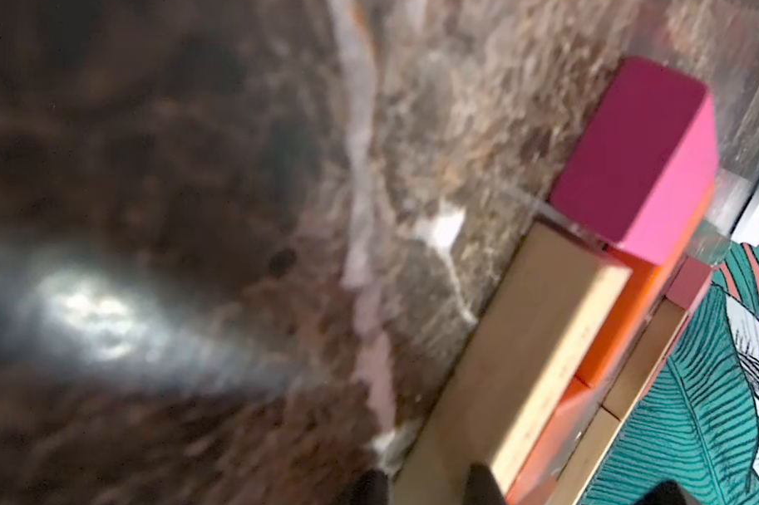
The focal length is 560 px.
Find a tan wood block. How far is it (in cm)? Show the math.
Location: (664, 327)
Edges: (614, 416), (676, 304)
Size in the image = sqrt((676 - 614)^2 + (416 - 304)^2) = 128 px
Real size: about 7.6 cm
Depth = focal length * real size / size in the image = 560 * 7.6 / 128 = 33.2 cm
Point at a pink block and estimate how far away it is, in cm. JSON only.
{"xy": [631, 188], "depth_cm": 9.1}
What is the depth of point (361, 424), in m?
0.082
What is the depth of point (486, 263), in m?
0.090
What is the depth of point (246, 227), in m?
0.047
